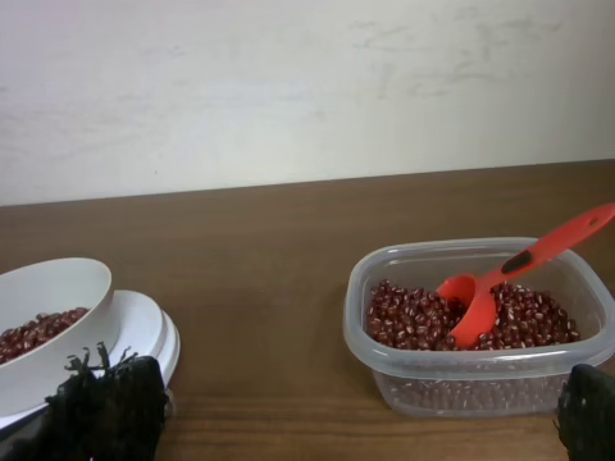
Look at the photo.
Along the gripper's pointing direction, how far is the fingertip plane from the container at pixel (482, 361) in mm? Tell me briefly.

The container at pixel (482, 361): 98 mm.

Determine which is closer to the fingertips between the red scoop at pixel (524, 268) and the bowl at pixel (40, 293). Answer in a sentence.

The red scoop, it's closer.

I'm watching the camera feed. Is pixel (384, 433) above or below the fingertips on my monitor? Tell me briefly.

In the image, pixel (384, 433) is below the fingertips.

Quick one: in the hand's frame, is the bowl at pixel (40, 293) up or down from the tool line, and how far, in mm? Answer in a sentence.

It's 108 mm down in the gripper's frame.

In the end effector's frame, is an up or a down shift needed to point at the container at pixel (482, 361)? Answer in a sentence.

Shift down.

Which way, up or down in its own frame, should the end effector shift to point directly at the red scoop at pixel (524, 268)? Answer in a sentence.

You'd move down.

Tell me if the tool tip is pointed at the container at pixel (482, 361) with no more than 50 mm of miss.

no

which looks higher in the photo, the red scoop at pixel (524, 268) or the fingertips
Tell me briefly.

The red scoop at pixel (524, 268) is higher in the photo.

